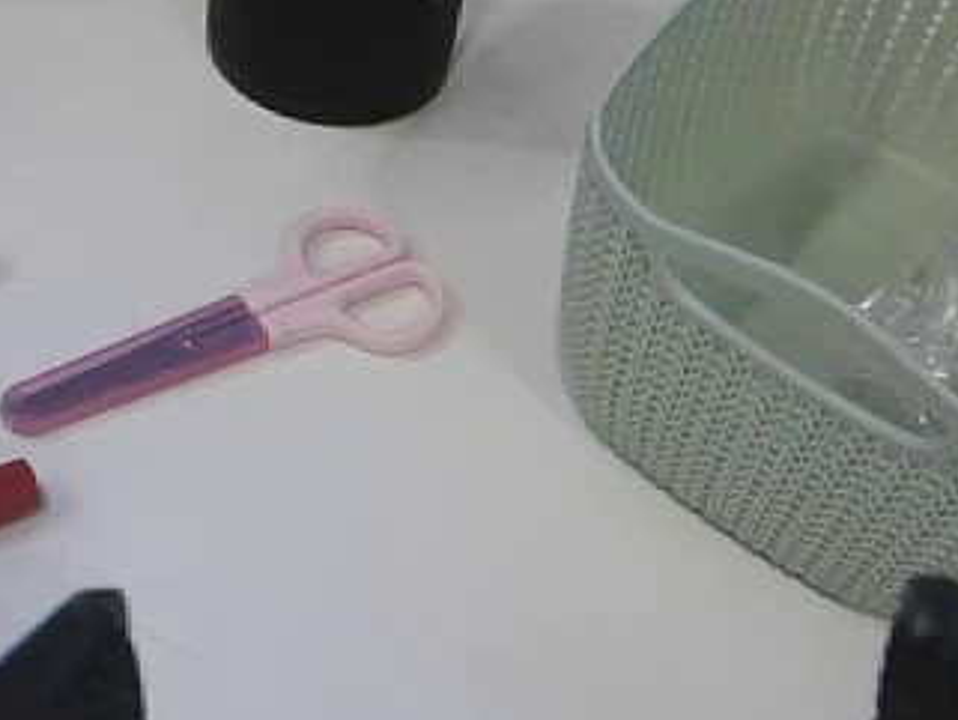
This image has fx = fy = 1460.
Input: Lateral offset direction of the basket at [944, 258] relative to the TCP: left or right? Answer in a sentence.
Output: Aligning the TCP with the basket at [944, 258] requires a shift to the right.
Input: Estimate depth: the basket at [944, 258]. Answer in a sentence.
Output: The camera's distance to the basket at [944, 258] comes out to 40.9 cm.
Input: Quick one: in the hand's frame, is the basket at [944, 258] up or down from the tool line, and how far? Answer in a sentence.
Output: The TCP, moving up or down in the end effector's frame to center on the basket at [944, 258], needs to go 8.1 cm down.
